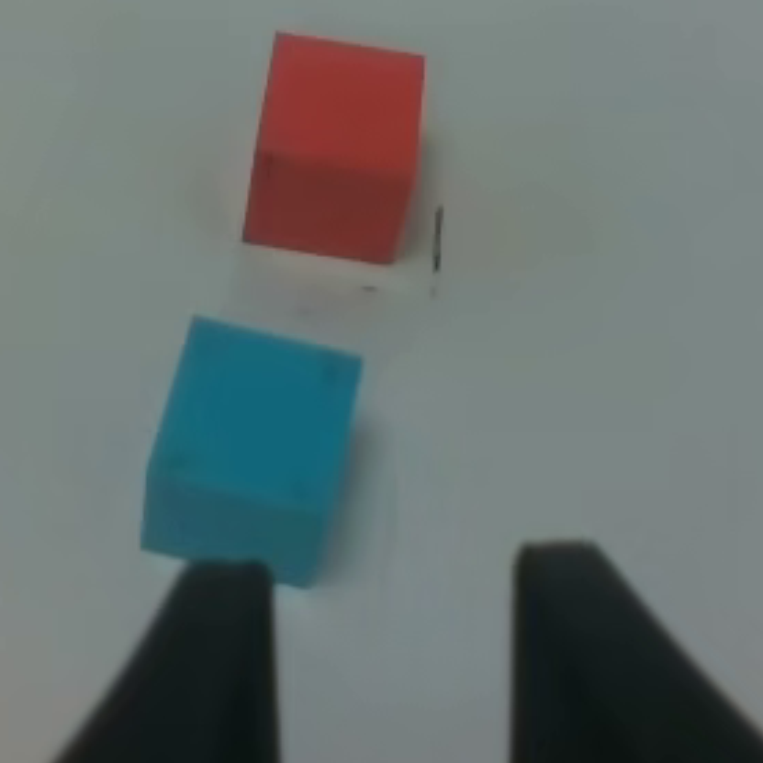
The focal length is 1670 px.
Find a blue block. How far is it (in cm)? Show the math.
Location: (252, 447)
Edges: (157, 430), (345, 474)
Apparent size = √((345 − 157)² + (474 − 430)²) = 193 px
Physical size ≈ 4.1 cm
Distance = focal length × physical size / apparent size = 1670 × 4.1 / 193 = 35.5 cm
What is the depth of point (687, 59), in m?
0.497
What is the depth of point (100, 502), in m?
0.380
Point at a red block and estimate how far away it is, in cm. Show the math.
Location: (337, 147)
Edges: (320, 256), (356, 44)
Apparent size = √((356 − 320)² + (256 − 44)²) = 215 px
Physical size ≈ 5.5 cm
Distance = focal length × physical size / apparent size = 1670 × 5.5 / 215 = 42.7 cm
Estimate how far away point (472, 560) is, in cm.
38.4
